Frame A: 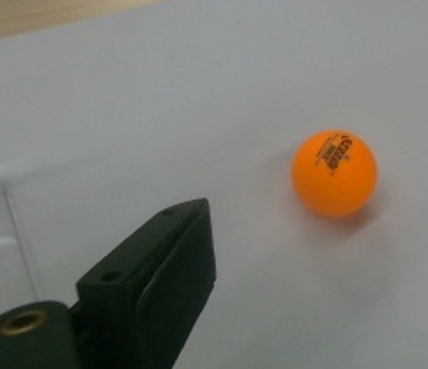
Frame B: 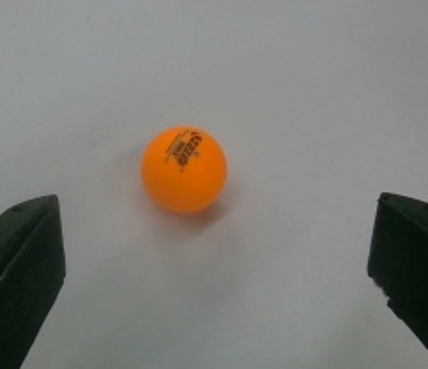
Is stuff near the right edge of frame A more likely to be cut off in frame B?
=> no
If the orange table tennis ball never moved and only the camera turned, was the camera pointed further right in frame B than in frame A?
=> yes
